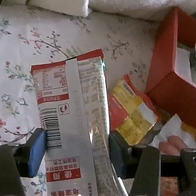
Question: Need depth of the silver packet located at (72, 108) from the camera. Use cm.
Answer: The silver packet located at (72, 108) sits about 15 centimeters away.

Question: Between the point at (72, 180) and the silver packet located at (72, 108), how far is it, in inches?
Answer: roughly 2 inches

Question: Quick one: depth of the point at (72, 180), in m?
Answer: Its depth is about 0.14 meters.

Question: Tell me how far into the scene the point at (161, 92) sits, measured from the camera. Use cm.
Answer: Somewhere near 28 centimeters.

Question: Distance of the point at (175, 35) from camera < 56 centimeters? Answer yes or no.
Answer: Yes.

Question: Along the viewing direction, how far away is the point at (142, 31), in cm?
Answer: The camera is 38 centimeters from the point at (142, 31).

